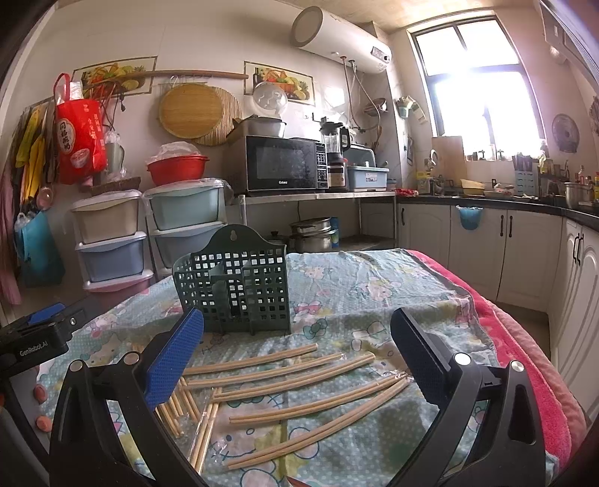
How distant is the point at (312, 127) from the microwave at (282, 164)? I need it in millimeters. Return JSON. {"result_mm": 710}
Of the point at (142, 400) and the microwave at (282, 164), which sits deeper in the scene? Return JSON. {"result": "microwave at (282, 164)"}
Which is more close to camera, the point at (176, 402) or the point at (353, 296)? Return JSON. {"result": "point at (176, 402)"}
Tell me the distance from the viewpoint to the point at (437, 292). I need it in millimeters. Return JSON. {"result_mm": 386}
Which lies at a shorter distance from the camera: the point at (440, 232) or the point at (312, 127)? Return JSON. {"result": "point at (440, 232)"}
What's the z-distance of the point at (467, 157) from the camera? I need it in millimeters. Return JSON. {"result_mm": 1477}
What's the spatial distance between the point at (142, 400) and the point at (176, 402)? I need it in millimeters. Return JSON. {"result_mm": 195}
